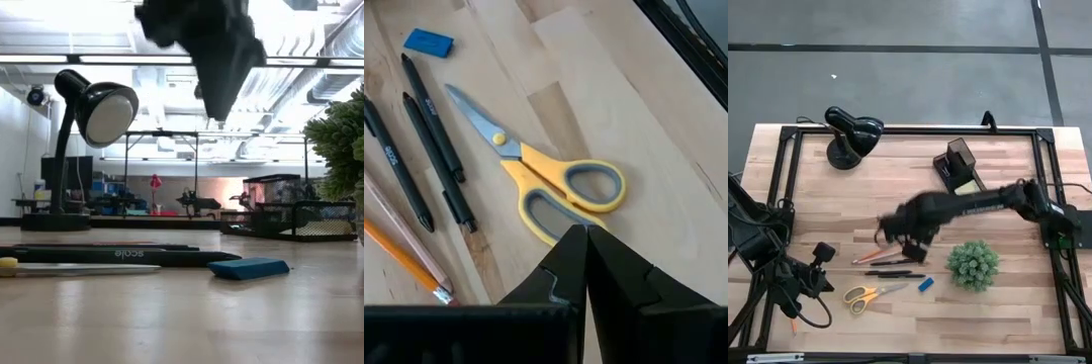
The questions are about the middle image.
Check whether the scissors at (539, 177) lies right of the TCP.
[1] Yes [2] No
[2] No
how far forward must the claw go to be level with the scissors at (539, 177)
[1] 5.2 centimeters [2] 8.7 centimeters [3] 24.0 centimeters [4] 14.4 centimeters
[4] 14.4 centimeters
